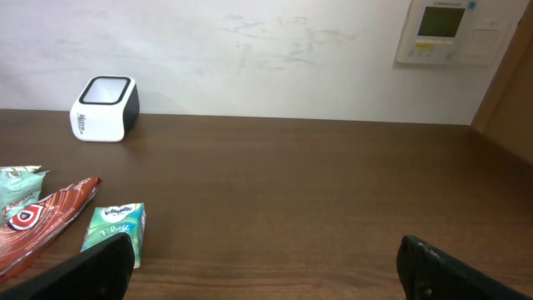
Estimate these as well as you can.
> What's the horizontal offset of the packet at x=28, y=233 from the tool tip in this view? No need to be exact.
24 cm left
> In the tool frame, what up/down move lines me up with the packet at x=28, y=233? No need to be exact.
12 cm down
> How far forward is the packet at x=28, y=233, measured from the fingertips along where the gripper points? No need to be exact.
about 14 cm
